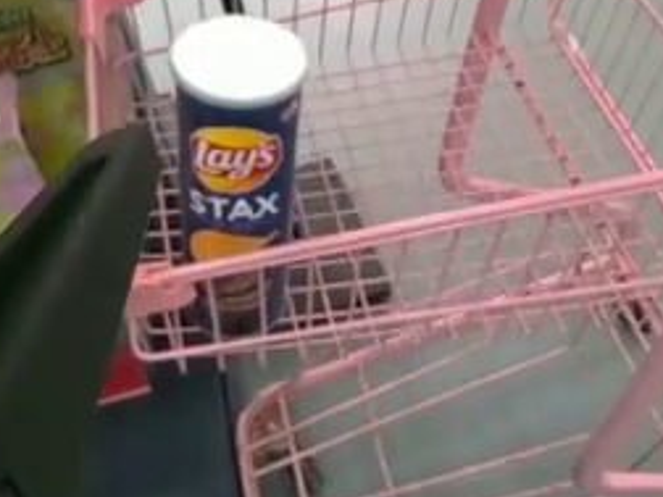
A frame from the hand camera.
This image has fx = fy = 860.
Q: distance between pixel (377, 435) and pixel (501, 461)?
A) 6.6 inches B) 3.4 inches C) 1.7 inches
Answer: A
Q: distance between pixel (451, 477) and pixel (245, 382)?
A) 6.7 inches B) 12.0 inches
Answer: B
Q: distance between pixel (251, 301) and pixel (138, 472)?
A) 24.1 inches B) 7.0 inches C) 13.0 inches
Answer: A
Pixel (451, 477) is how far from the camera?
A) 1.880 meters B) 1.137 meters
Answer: B
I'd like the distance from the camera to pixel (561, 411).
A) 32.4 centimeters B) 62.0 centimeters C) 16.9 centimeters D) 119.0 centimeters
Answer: D
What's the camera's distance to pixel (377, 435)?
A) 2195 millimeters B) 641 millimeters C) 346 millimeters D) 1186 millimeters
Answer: D
